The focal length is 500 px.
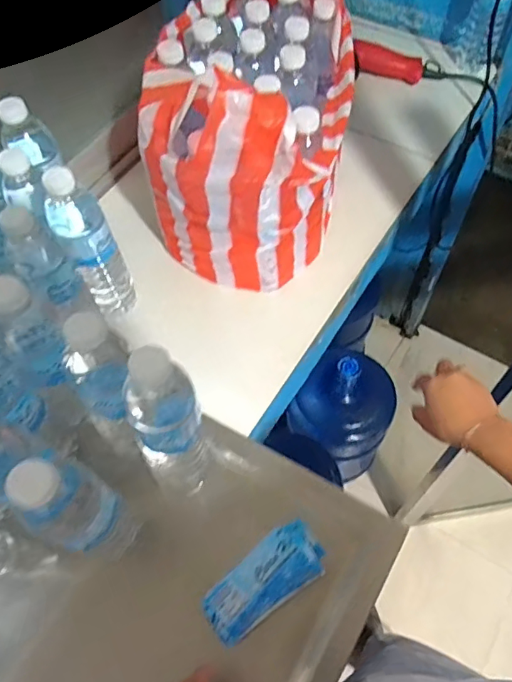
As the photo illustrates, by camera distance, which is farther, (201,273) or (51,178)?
(201,273)

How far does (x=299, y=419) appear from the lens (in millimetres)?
1121

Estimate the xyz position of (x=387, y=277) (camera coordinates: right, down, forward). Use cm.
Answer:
(40.5, -18.9, 154.5)

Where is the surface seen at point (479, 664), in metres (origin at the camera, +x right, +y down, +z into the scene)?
(0.564, 0.818, 1.146)

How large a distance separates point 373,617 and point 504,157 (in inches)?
69.12

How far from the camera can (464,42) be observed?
0.966 meters

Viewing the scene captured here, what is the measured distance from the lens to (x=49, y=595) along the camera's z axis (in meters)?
0.505

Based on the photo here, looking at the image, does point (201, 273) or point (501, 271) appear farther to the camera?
point (501, 271)

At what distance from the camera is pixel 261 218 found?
0.587m

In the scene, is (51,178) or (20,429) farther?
(51,178)

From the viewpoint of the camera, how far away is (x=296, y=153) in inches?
20.68

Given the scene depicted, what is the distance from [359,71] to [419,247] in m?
0.604

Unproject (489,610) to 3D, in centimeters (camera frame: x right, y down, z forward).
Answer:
(61.1, 70.6, 120.1)

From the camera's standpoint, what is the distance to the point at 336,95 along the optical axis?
0.655 m

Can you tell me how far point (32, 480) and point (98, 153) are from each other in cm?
62.5

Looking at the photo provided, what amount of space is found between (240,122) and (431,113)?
1.746 ft

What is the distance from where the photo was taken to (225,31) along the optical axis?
0.748 m

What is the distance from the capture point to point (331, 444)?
3.697 feet

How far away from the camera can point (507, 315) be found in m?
1.733

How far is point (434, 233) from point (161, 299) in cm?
83.4

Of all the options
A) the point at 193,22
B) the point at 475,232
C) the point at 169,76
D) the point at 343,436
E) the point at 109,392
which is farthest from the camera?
the point at 475,232

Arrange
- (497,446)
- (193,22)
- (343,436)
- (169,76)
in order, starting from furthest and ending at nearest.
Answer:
(343,436), (193,22), (169,76), (497,446)

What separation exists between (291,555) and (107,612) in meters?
0.225
